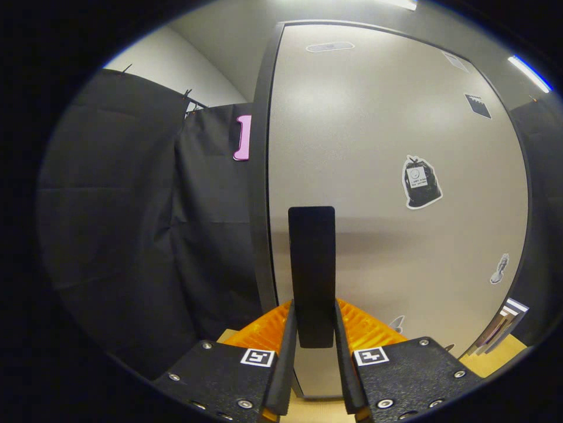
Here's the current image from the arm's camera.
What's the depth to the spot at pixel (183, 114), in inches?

about 38.6 inches

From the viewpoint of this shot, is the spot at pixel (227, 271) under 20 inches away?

nope

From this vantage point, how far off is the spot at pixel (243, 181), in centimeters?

about 96.3 centimeters

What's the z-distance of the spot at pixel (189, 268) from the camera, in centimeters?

about 87.4 centimeters

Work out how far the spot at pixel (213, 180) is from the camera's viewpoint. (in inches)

about 37.9 inches

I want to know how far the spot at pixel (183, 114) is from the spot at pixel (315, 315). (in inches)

about 53.8 inches

